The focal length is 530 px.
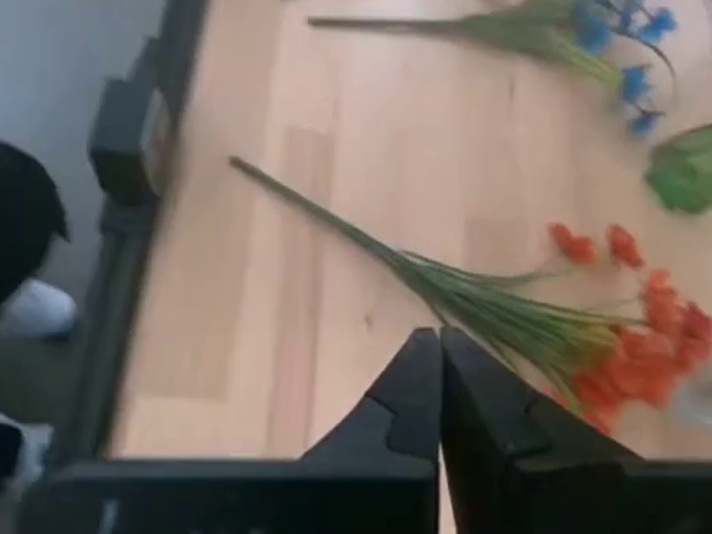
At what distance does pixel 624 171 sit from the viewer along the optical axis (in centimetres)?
41.8

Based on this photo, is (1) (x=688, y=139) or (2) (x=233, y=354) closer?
(2) (x=233, y=354)

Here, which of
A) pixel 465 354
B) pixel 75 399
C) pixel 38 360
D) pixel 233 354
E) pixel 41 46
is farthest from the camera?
pixel 41 46

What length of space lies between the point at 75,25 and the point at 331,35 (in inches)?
37.58

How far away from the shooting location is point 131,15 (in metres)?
1.136

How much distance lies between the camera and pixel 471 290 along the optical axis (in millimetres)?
342

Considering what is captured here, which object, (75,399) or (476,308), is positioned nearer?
(75,399)

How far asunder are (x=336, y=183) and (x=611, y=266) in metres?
0.212

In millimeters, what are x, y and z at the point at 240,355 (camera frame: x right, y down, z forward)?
(-63, 49, 293)

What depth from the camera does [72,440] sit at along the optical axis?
0.255 metres

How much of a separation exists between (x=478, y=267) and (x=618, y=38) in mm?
289

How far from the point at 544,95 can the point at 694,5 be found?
0.254 m

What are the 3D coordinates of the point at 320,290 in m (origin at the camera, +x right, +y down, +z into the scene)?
(-0.021, 0.014, 0.317)

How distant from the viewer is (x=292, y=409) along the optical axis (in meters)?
0.289

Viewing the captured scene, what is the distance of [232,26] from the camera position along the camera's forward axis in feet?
1.205

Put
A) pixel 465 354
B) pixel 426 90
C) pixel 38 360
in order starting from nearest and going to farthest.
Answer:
pixel 465 354 → pixel 426 90 → pixel 38 360

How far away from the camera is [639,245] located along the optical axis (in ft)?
1.297

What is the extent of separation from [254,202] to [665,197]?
0.326m

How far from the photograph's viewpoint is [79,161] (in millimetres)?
1000

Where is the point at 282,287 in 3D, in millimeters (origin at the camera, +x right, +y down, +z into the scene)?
(-42, 12, 312)

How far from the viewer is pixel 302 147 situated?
0.348 meters

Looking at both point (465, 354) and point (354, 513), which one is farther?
point (465, 354)

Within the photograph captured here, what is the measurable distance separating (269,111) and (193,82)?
5.1cm
